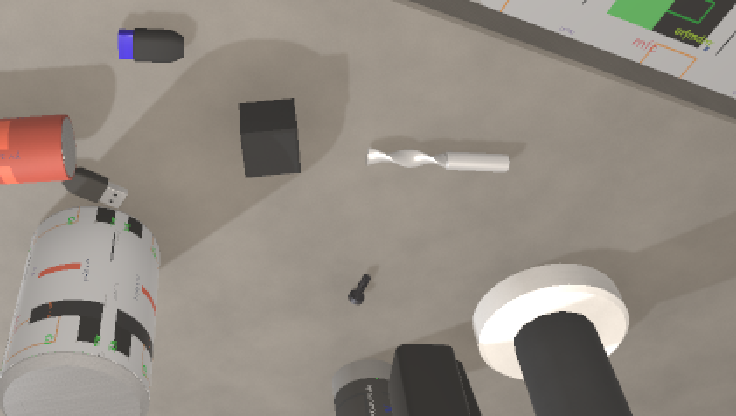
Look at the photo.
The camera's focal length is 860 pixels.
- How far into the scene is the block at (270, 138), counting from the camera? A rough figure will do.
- 413 mm
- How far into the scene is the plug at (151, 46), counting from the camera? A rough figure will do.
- 390 mm
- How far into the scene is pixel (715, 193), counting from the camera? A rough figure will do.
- 515 mm
